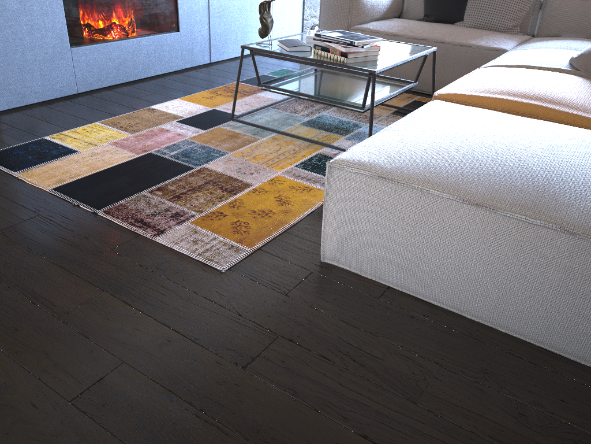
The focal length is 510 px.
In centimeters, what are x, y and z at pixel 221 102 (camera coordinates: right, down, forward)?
(-44, -74, 309)

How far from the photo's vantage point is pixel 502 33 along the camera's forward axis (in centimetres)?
348

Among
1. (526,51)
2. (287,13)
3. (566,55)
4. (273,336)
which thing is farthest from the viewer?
(287,13)

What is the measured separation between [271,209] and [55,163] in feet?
3.28

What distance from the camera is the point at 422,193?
1.37 meters

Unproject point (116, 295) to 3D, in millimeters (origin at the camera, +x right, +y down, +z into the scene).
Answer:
(-507, 198, 1453)

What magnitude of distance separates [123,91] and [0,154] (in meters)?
1.14

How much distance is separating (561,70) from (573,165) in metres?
1.31

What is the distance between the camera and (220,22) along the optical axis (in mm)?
3917

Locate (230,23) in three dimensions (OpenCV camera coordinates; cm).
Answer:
(-51, -158, 401)

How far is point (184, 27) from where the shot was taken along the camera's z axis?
3.63 metres

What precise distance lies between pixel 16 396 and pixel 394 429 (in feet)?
2.73

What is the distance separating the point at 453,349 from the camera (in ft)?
4.35

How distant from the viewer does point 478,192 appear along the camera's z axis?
4.33ft

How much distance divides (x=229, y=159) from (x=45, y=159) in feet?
2.60

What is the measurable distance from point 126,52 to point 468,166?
2621 millimetres

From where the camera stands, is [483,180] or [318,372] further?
[483,180]

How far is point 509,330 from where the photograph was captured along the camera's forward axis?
4.54 ft

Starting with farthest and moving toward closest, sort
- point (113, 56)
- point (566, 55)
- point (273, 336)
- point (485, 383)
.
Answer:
point (113, 56) > point (566, 55) > point (273, 336) > point (485, 383)

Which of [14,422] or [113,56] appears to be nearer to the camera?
[14,422]

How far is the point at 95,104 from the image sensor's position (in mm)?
2959

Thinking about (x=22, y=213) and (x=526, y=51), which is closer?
(x=22, y=213)

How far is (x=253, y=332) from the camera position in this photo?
1.34m
